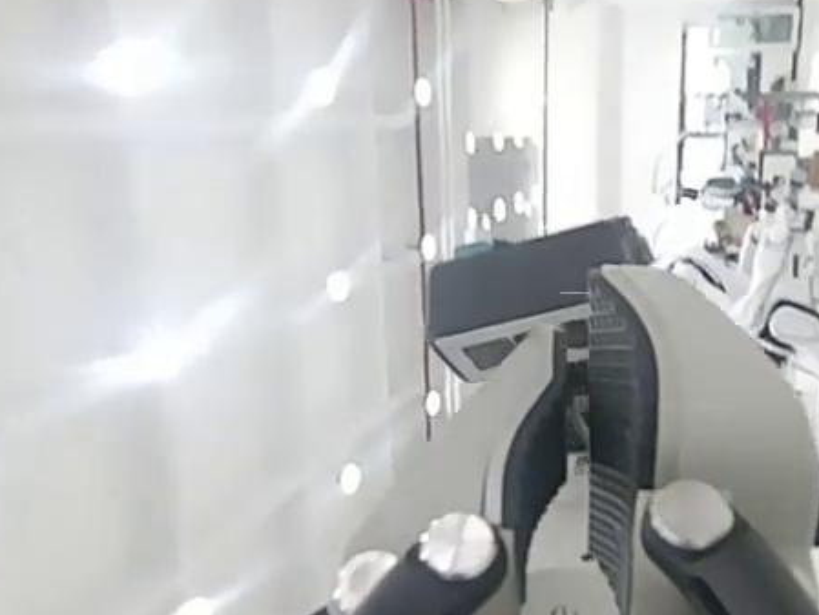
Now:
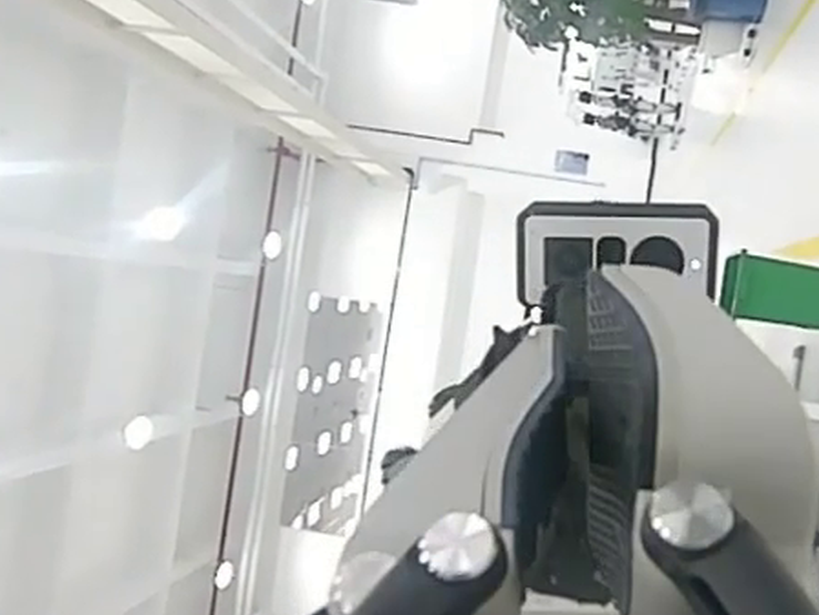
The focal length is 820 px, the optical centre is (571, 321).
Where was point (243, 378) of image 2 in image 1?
[419, 225]
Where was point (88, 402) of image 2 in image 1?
[291, 263]
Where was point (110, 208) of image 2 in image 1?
[273, 81]
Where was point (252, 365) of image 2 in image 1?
[425, 212]
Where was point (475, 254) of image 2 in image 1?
[620, 73]
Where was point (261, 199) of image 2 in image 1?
[405, 46]
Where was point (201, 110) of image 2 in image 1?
out of view
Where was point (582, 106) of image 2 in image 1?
out of view
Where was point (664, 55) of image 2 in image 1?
out of view
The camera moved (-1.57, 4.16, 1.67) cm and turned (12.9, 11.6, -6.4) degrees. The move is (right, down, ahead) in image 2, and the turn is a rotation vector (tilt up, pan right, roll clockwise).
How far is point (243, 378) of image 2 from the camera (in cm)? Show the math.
In image 1: (419, 225)
Lens distortion: small
Corrected for the turn = (419, 225) rotated by (-12.9, -11.6, 6.4) degrees = (241, 383)
Parallax in y = 383 - 378 = 5 px, too small to triangulate
Depth ≈ 718.5 cm
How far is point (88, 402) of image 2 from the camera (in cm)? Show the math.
In image 1: (291, 263)
Lens distortion: small
Corrected for the turn = (291, 263) rotated by (-12.9, -11.6, 6.4) degrees = (85, 408)
Parallax in y = 408 - 402 = 6 px, too small to triangulate
Depth ≈ 558.4 cm
